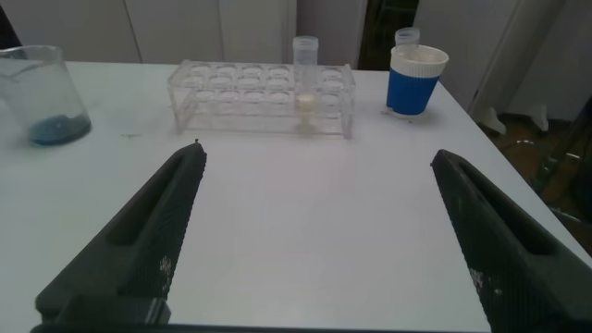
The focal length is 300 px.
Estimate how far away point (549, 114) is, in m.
1.77
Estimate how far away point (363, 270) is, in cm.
25.9
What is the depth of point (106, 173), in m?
0.35
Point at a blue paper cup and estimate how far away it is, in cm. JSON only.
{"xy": [418, 66], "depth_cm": 39.5}
